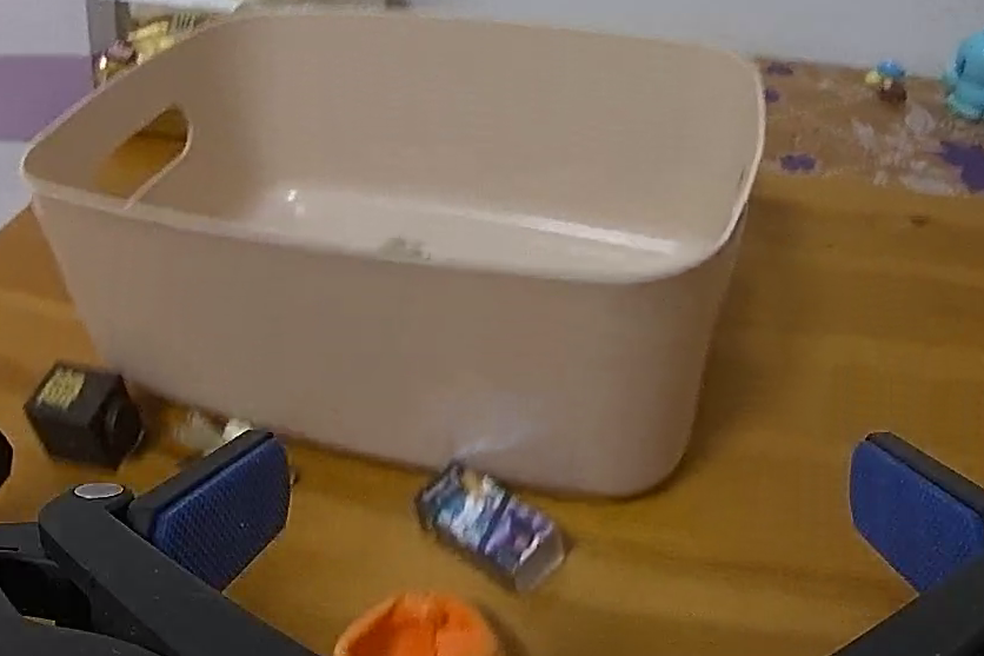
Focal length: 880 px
Query: If the image is turned a quarter turn counterclockwise, does the blue printed packet at 491,523 end up lower or higher than the blue figurine?
Result: lower
Query: Making a collage where they overlap and the real depth order is kept, which of the blue printed packet at 491,523 or the blue figurine goes in front?
Result: the blue printed packet
Query: Suppose the blue figurine gets towed away from the blue printed packet at 491,523. Which side of the blue figurine is at the front, right or left?
Result: right
Query: If the blue printed packet at 491,523 were perfectly sharp in this shot, would any blur on the blue figurine come from it being behind the focus or in front of the focus?
Result: behind the focus
Query: Would you need to add to the small black box at 78,410's x-coordinate to reach the centre's x?
Result: yes
